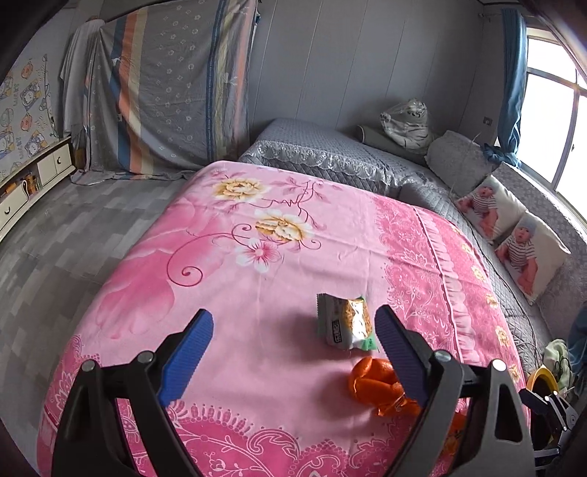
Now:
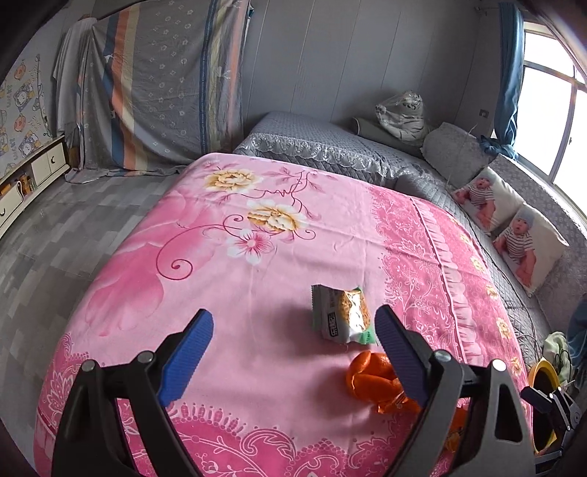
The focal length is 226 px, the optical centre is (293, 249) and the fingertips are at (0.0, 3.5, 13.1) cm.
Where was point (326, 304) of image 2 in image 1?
[330, 312]
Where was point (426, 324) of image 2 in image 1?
[426, 332]
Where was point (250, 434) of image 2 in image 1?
[257, 434]
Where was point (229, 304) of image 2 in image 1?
[237, 311]
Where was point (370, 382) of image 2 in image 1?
[371, 386]
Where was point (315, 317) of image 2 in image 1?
[320, 325]
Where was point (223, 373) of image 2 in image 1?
[231, 376]
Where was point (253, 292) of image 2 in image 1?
[261, 300]
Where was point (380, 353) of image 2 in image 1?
[381, 359]
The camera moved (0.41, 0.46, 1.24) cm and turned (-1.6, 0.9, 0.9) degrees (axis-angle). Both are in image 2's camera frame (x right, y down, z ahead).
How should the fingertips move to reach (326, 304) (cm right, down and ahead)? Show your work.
Match in image 1: (330, 312)
Lens distortion: small
With the camera's turn undone = (330, 312) rotated by (1.6, -0.9, -0.9) degrees = (327, 305)
Disparity in x = 327 − 326 = 1 px, too small to triangulate
Estimated depth ≈ 22.7 cm
Right of the camera = (x − centre x) × depth ÷ focal length = (326 − 293) × 22.7 ÷ 226 = 3.3 cm
Down from the camera = (y − centre y) × depth ÷ focal length = (304 − 249) × 22.7 ÷ 226 = 5.5 cm
From the fingertips = (right, down, depth) − fingertips = (3.3, 5.5, 22.7) − (0.0, 3.5, 13.1) = (3.3, 2.0, 9.6) cm
Between the fingers? no
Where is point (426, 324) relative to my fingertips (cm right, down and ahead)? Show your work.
Match in image 1: (426, 332)
Lens distortion: too large to triangulate
Estimated depth ≈ 26.1 cm
Right of the camera ≈ 18.4 cm
Down from the camera ≈ 10.4 cm
From the fingertips = (right, down, depth) − fingertips = (18.4, 10.4, 26.1) − (0.0, 3.5, 13.1) = (18.4, 6.9, 13.0) cm
Between the fingers? no
